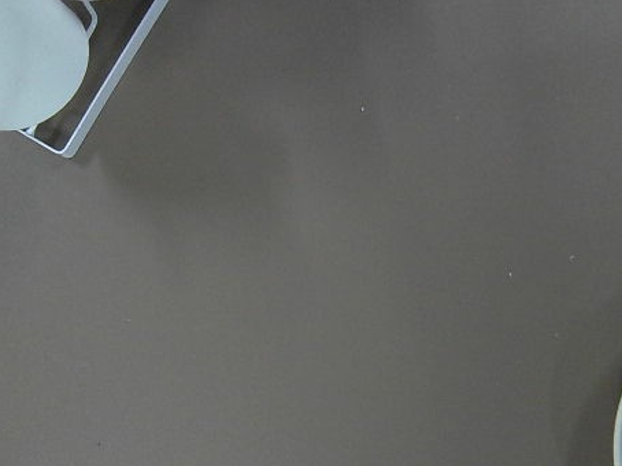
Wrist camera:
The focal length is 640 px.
Input: how far away is the point at <184, 129> from the camera in this shot
[mm] Tell me briefly.
Output: Roughly 409 millimeters from the viewpoint.
Input: how far away is the point at <318, 203> from the camera in this shot
[mm] Tell me briefly.
Output: Roughly 403 millimeters from the viewpoint.
Input: how far away is the point at <104, 243> from the camera in this shot
[mm] Tell me briefly.
Output: Roughly 403 millimeters from the viewpoint.
